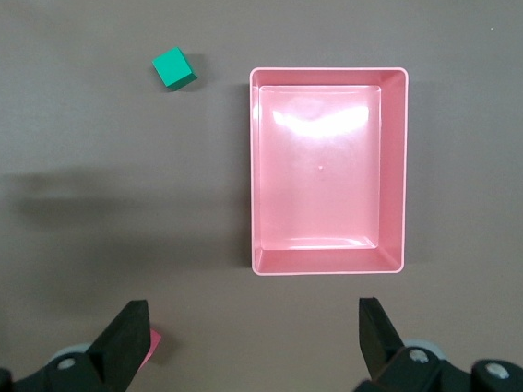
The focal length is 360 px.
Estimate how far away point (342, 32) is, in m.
0.625
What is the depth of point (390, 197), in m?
0.610
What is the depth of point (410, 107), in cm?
63.9
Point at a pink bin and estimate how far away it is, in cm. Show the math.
Location: (255, 173)
Opposite edges: (329, 68), (329, 273)
Span in pixels = 273 - 68 = 205 px
Actual span ~ 33.1 cm
Distance = focal length * actual span / span in pixels = 360 * 33.1 / 205 = 58.1 cm
